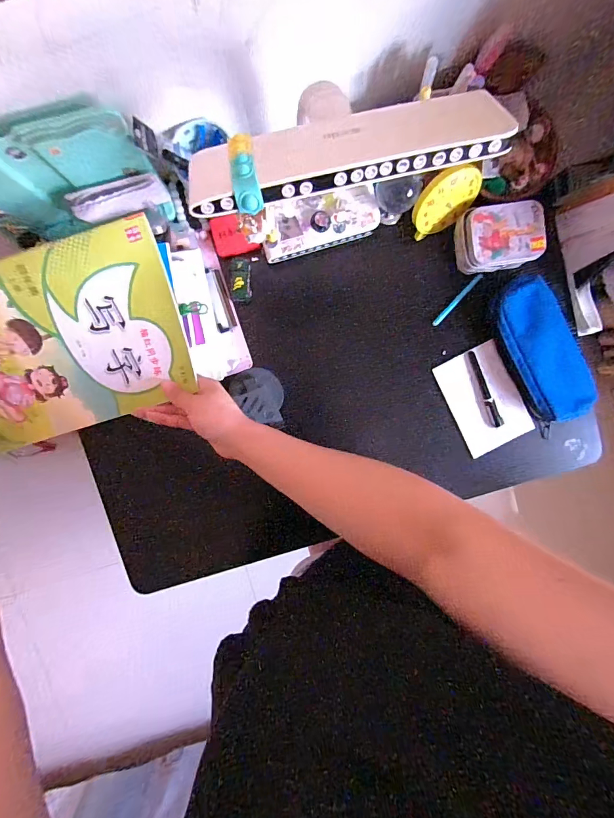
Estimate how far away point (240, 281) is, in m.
0.541
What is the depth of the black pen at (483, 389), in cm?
58.9
